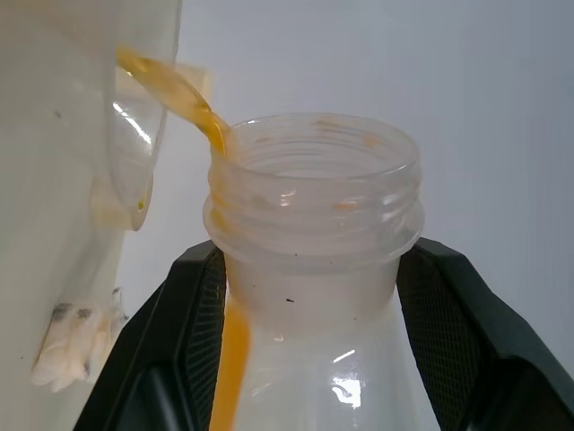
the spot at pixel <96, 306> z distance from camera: 16.2 inches.
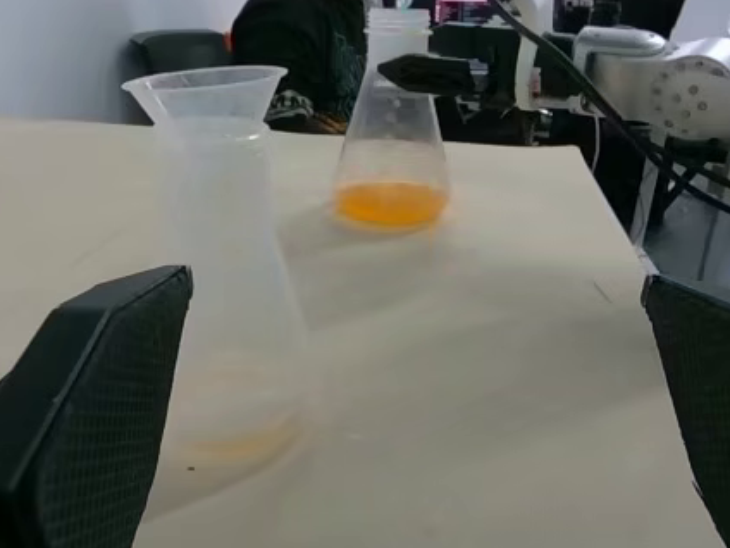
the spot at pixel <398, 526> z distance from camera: 9.2 inches.
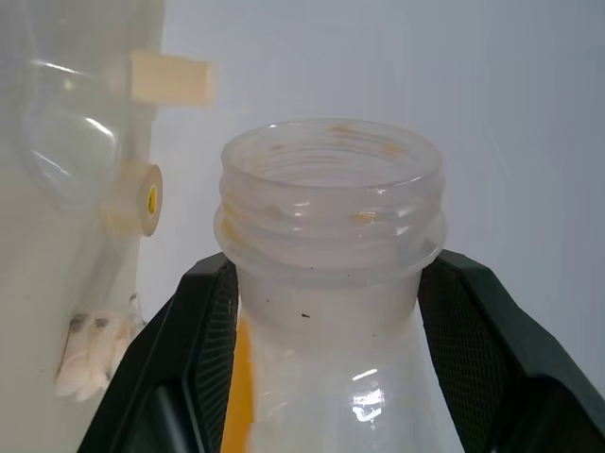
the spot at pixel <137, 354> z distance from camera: 2.4 inches.
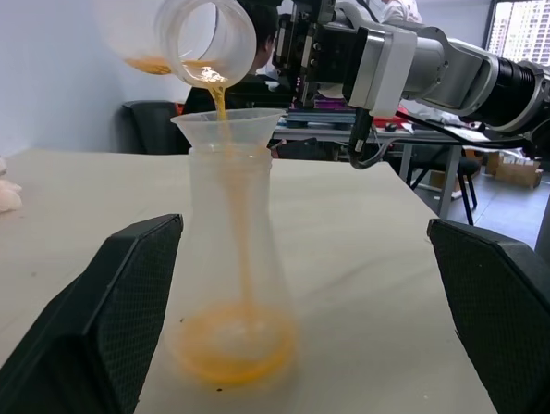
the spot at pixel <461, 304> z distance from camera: 3.2 inches.
